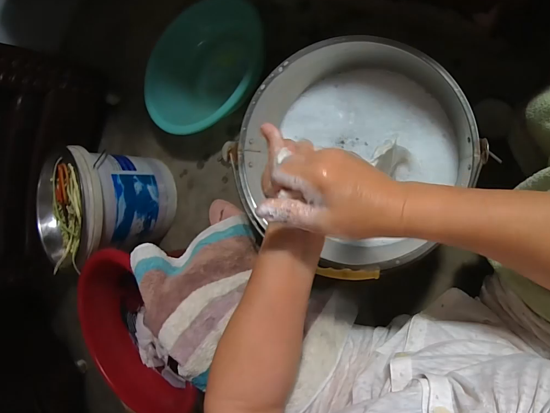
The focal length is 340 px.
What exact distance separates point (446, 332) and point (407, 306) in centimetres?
38.3

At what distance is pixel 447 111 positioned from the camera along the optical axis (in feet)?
1.452

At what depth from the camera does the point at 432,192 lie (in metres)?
0.242

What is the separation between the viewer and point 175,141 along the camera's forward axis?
3.170 feet

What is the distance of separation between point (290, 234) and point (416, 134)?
0.289m

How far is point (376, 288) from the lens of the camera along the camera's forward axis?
652 millimetres

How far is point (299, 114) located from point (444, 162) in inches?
9.68

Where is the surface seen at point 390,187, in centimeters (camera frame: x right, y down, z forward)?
(9.0, -1.6, 25.4)

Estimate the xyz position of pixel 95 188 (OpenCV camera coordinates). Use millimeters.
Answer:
(-404, -52, 677)

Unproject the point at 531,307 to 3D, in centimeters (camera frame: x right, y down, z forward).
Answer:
(25.7, 9.9, 25.8)

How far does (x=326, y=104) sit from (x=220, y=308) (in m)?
0.354

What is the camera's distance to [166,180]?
3.043ft

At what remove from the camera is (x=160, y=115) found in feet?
2.785

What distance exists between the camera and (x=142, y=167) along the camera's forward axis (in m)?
0.908

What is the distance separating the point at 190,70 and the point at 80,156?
371mm

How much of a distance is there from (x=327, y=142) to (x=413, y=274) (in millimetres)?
327

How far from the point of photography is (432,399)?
0.214 metres

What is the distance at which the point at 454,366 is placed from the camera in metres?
0.255
